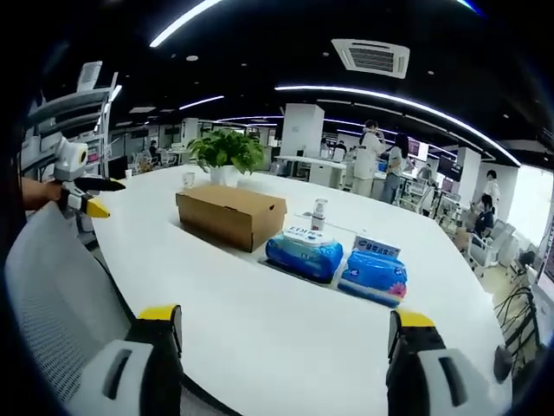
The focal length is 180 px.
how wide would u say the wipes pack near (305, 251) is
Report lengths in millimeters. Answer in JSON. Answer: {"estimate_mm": 94}
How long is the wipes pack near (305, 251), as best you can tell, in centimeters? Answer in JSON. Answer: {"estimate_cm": 13.8}
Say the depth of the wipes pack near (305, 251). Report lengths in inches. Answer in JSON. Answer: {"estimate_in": 13.4}
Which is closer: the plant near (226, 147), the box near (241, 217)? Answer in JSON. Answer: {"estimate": "box"}
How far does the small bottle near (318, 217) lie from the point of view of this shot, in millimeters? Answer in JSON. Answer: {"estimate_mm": 422}
